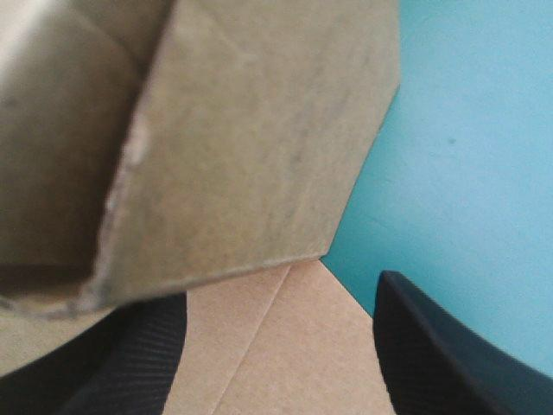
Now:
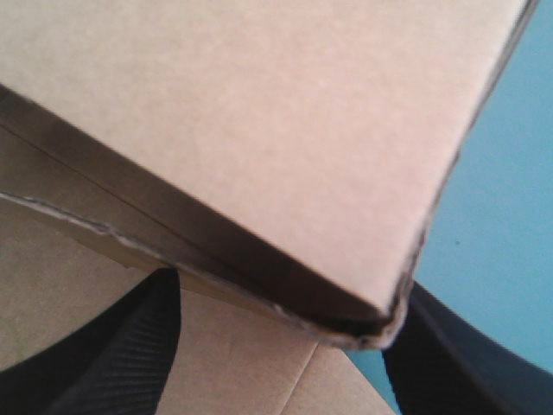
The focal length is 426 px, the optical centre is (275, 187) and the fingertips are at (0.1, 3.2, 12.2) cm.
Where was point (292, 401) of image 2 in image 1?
[271, 311]
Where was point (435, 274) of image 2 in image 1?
[426, 182]
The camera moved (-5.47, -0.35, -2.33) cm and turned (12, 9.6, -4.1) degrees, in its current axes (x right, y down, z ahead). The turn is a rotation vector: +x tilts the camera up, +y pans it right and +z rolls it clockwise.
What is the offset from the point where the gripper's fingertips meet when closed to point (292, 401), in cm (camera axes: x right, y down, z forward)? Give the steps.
Match in image 1: (271, 311)
Lens distortion: small
With the camera's turn undone = (271, 311) rotated by (-12, -9.6, 4.1) degrees = (182, 416)
Disparity in x = 182 - 292 = -110 px
Pixels from centre = 182 - 275 = -93 px
Depth = (focal length * move right - pixels from centre * move ahead) / disparity = (426 * (-5.47) - (-93) * (-2.33)) / (-110) = (-2330.22 - 216.69) / (-110) = -2546.91 / (-110) = 23.2 cm
Right of the camera ≈ 0.9 cm
Down from the camera ≈ 11.5 cm
From the fingertips = (right, down, depth) - fingertips = (0.9, 11.5, 23.2) - (0.1, 3.2, 12.2) = (0.8, 8.3, 11.0) cm
Between the fingers? no
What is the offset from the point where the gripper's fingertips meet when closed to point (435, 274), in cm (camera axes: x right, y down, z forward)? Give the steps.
Match in image 1: (426, 182)
Lens distortion: small
With the camera's turn undone = (426, 182) rotated by (-12, -9.6, 4.1) degrees = (348, 279)
Disparity in x = 348 - 435 = -87 px
Pixels from centre = 348 - 275 = 73 px
Depth = (focal length * move right - pixels from centre * move ahead) / disparity = (426 * (-5.47) - 73 * (-2.33)) / (-87) = (-2330.22 - (-170.09)) / (-87) = -2160.13 / (-87) = 24.8 cm
Right of the camera = (x - centre x) * depth / focal length = (435 - 275) * 24.8 / 426 = 9.3 cm
Down from the camera = (y - centre y) * depth / focal length = (274 - 187) * 24.8 / 426 = 5.1 cm
From the fingertips = (right, down, depth) - fingertips = (9.3, 5.1, 24.8) - (0.1, 3.2, 12.2) = (9.2, 1.9, 12.6) cm
Between the fingers? no
